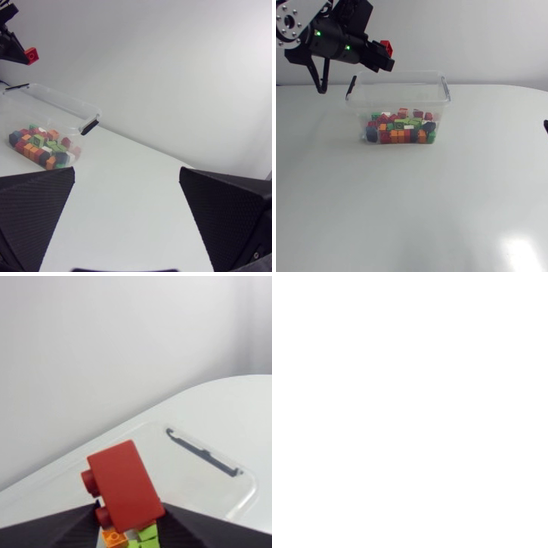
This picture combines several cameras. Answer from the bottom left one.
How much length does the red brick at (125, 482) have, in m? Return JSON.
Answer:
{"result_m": 0.032}
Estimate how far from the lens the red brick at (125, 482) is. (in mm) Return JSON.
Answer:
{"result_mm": 90}
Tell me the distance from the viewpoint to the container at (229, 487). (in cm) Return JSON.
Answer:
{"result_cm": 29.0}
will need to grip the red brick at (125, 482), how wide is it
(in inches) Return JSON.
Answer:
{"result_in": 0.7}
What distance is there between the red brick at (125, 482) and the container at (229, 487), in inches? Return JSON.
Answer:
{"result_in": 9.4}
